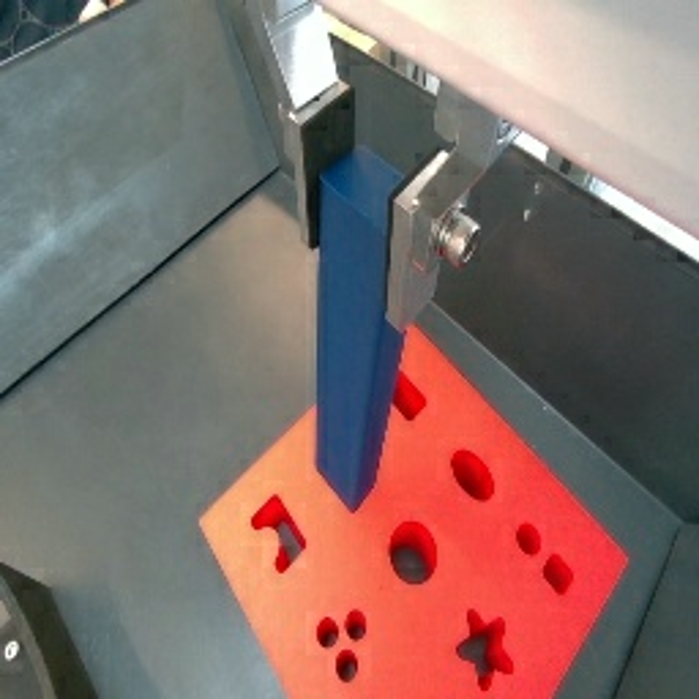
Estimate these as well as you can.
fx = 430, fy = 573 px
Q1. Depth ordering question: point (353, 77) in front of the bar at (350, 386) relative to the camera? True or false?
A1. false

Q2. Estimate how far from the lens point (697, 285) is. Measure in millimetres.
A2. 299

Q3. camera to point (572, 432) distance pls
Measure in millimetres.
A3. 404

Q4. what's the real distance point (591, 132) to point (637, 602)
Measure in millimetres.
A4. 385

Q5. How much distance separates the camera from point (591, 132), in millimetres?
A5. 63

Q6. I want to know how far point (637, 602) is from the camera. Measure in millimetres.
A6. 340

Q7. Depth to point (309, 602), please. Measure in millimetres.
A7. 297

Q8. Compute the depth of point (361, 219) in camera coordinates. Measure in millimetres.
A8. 128

